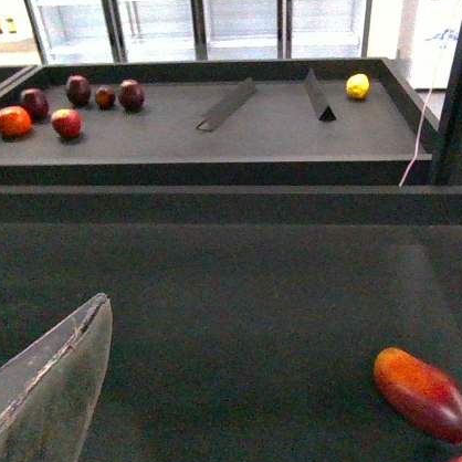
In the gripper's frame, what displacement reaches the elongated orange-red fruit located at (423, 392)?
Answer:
6.8 in to the right, then 13.2 in down, then 9.3 in forward
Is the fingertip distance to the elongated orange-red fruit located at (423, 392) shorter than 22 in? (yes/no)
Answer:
yes
